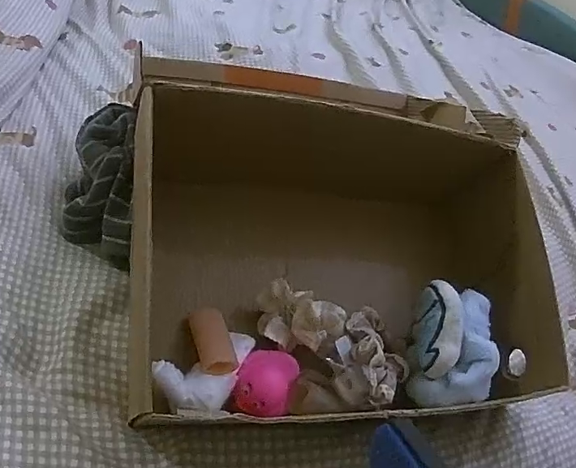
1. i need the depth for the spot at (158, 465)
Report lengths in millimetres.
243
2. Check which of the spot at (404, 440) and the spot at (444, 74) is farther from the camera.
spot at (444, 74)
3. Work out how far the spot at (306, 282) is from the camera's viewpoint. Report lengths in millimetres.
366
